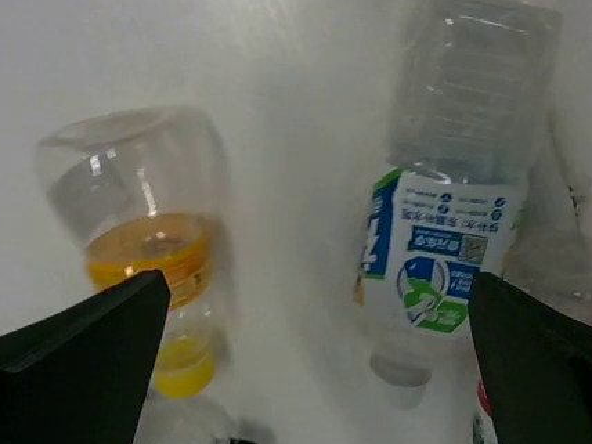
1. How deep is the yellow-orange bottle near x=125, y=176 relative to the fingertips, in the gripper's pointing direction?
11.5 cm
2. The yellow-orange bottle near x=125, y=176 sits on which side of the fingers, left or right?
left
